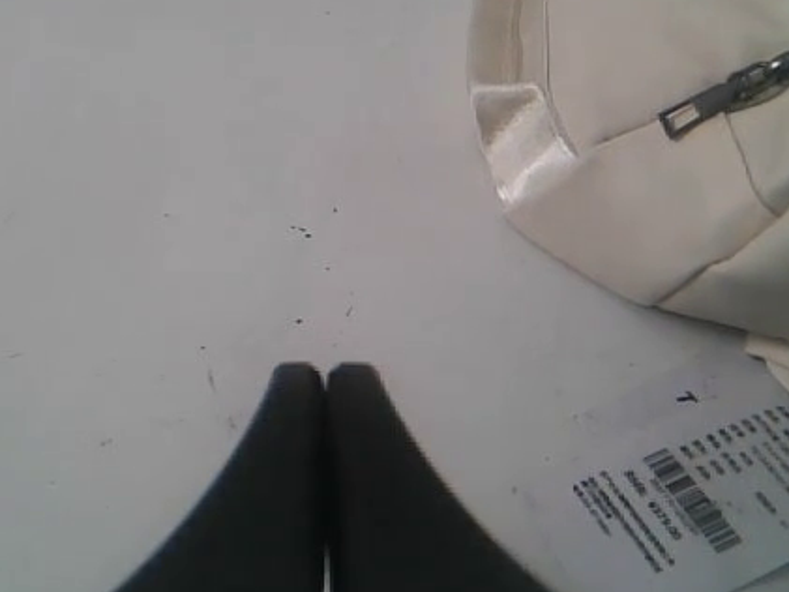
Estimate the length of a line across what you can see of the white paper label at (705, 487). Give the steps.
Actual size: about 4.3 cm
Edge pixels: (651, 382), (754, 582)
Size in the image = sqrt((754 - 651)^2 + (582 - 382)^2) = 225 px
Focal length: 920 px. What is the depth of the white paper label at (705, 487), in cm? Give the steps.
Depth = focal length * actual size / size in the image = 920 * 4.3 / 225 = 17.6 cm
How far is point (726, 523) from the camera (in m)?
0.176
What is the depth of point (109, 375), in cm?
19.4
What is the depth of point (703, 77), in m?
0.194
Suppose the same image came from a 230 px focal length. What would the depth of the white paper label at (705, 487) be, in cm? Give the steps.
Depth = focal length * actual size / size in the image = 230 * 4.3 / 225 = 4.4 cm
